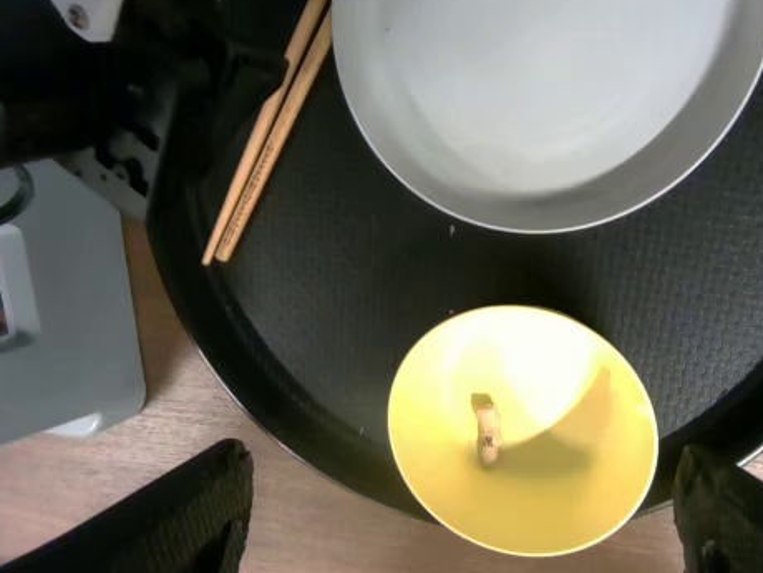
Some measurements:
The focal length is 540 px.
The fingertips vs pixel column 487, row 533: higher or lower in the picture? higher
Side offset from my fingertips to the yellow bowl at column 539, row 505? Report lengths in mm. right by 38 millimeters
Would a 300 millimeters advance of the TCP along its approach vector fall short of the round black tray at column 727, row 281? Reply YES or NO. NO
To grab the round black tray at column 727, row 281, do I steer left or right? right
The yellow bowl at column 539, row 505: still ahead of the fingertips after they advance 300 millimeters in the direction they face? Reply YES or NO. NO
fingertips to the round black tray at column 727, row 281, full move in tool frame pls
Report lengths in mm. right by 123 millimeters, down by 36 millimeters and forward by 154 millimeters
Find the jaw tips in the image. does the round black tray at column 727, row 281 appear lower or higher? higher
